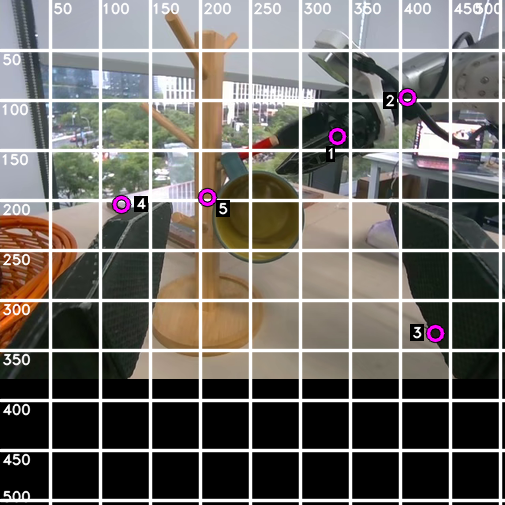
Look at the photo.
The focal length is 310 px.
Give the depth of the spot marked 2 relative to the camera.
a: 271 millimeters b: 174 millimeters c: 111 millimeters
a
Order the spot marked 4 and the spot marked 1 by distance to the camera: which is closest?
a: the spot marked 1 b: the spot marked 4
a
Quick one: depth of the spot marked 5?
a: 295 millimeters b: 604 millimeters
a
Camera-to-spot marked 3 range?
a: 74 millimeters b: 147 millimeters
a
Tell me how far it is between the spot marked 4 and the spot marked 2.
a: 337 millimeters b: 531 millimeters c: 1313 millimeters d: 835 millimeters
b
